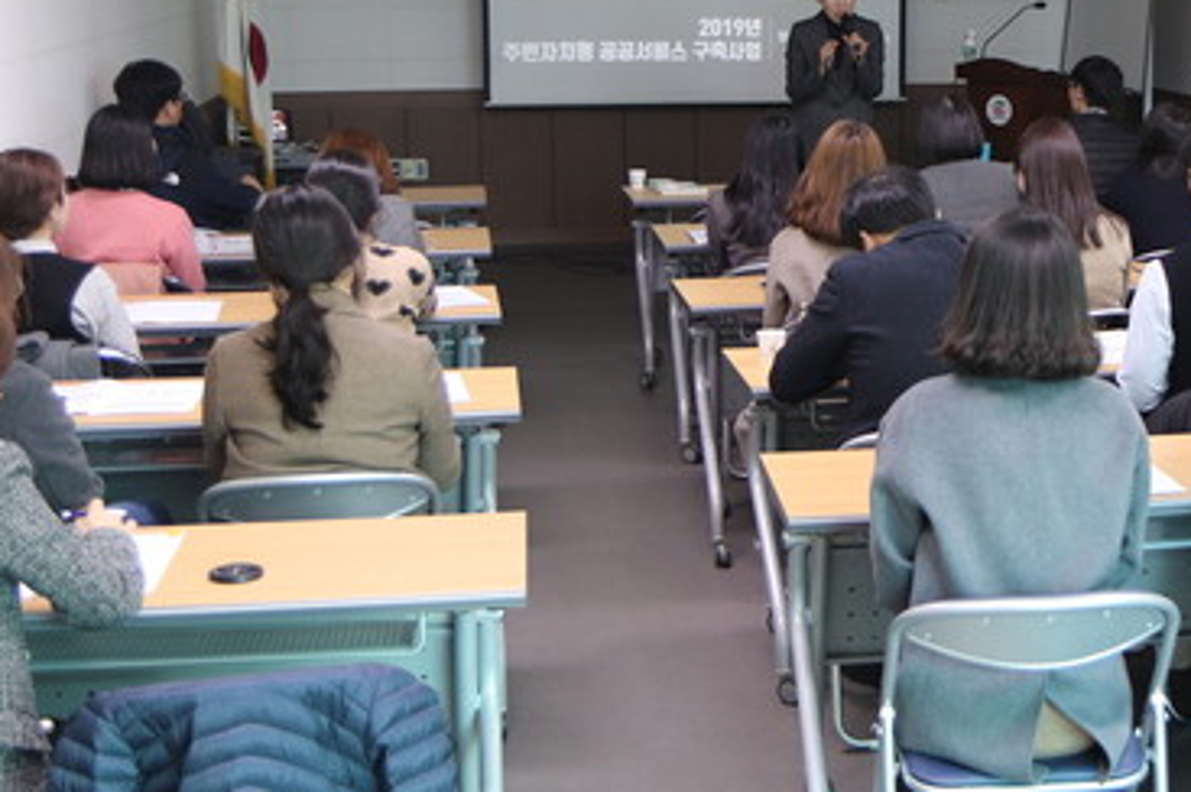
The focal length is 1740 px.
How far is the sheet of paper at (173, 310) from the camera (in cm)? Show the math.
Endpoints: (126, 311), (221, 308)
Real span ≈ 24.4 cm
Apparent span = sqrt((221 - 126)^2 + (311 - 308)^2) = 95 px
Distance from the camera = focal length * real span / apparent span = 1740 * 24.4 / 95 = 446.9 cm
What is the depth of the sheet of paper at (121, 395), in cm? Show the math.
Endpoints: (62, 399), (201, 396)
Real span ≈ 28.7 cm
Apparent span = sqrt((201 - 62)^2 + (399 - 396)^2) = 139 px
Distance from the camera = focal length * real span / apparent span = 1740 * 28.7 / 139 = 359.3 cm
